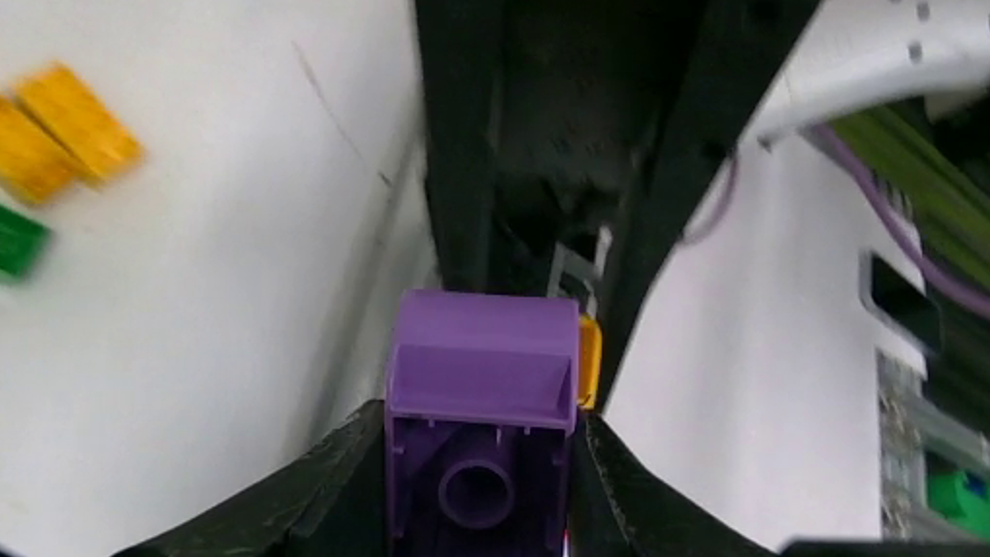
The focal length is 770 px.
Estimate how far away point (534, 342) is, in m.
0.135
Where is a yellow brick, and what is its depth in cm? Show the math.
Location: (53, 96)
Opposite edges: (35, 74), (121, 171)
Apparent size = sqrt((121 - 35)**2 + (171 - 74)**2) = 130 px
Actual size ~ 6.5 cm
Distance from the camera = focal length * actual size / apparent size = 770 * 6.5 / 130 = 38.5 cm
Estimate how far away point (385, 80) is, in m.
0.553
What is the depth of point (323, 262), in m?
0.484
